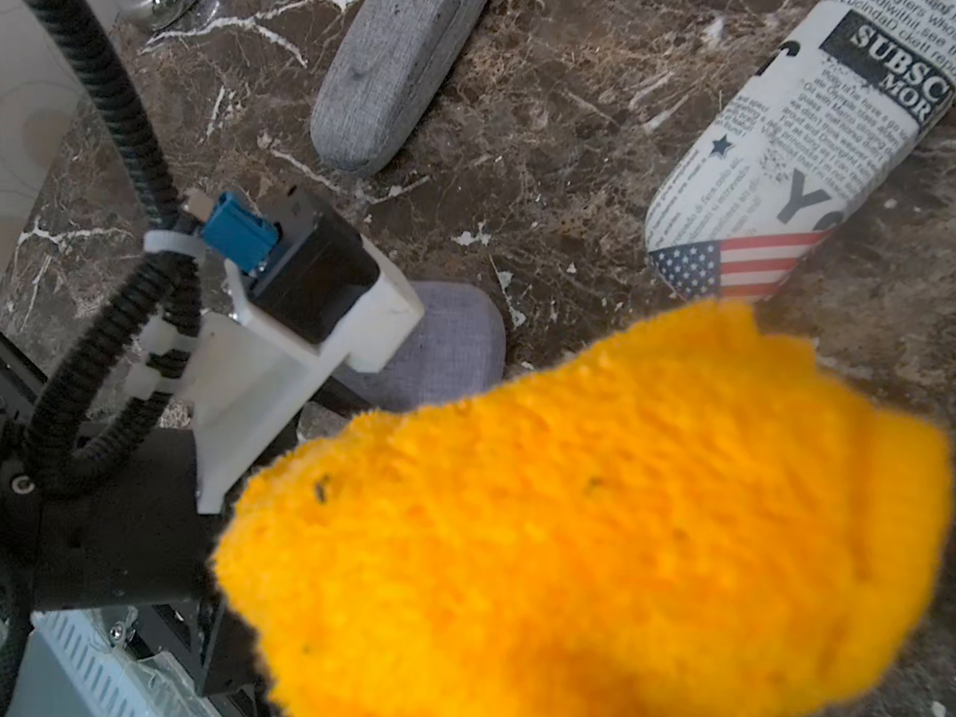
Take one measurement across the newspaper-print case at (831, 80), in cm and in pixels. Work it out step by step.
Actual size ≈ 6.0 cm
Opposite edges: (785, 38), (909, 152)
Size in pixels = √((909 - 785)² + (152 - 38)²) = 168 px
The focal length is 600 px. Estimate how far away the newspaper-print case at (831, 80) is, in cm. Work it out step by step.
Distance from the camera = focal length · actual size / size in pixels = 600 · 6.0 / 168 = 21.4 cm
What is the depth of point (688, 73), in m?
0.281
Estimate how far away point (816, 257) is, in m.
0.241
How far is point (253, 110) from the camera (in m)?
0.437
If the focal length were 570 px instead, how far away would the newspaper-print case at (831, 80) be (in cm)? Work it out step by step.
Distance from the camera = focal length · actual size / size in pixels = 570 · 6.0 / 168 = 20.4 cm
